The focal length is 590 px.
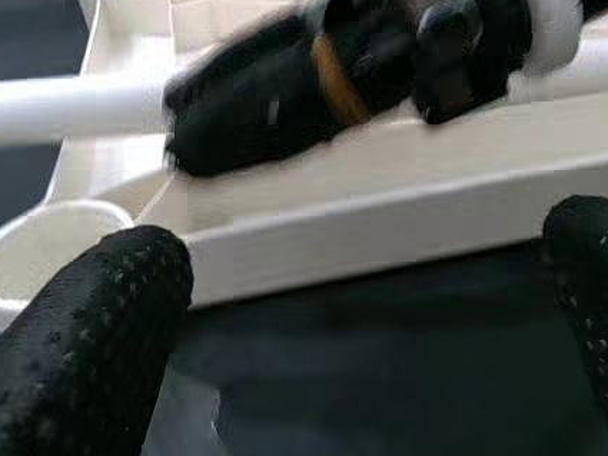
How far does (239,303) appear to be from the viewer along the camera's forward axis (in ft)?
0.725

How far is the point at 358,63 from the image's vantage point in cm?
15.7

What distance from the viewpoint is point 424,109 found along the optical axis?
16.8 centimetres

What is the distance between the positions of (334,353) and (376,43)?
10.4 cm

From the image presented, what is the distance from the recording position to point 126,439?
74mm

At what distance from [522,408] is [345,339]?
0.061 metres

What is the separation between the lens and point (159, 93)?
0.740 ft

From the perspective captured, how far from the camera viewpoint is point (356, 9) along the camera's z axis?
0.160 metres

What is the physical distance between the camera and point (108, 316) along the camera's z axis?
72 mm

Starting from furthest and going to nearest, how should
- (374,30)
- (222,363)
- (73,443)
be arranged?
1. (222,363)
2. (374,30)
3. (73,443)

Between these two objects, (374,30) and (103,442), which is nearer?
(103,442)

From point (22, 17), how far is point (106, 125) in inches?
12.81

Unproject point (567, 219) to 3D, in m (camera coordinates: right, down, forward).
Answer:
(0.043, -0.001, 0.093)

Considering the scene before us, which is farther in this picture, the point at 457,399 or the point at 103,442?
the point at 457,399

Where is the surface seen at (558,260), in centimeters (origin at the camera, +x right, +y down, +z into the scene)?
(4.2, 0.5, 9.5)

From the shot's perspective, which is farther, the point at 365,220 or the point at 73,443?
the point at 365,220

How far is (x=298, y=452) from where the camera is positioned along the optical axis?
17.4 centimetres

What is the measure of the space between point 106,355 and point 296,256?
145 millimetres

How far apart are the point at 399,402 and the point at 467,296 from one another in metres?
0.052

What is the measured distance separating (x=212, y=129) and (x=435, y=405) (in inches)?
4.32

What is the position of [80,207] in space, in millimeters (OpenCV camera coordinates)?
(-80, -7, 211)

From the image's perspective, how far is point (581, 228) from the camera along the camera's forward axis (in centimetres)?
8.7

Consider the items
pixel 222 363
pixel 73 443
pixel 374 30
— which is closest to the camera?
pixel 73 443
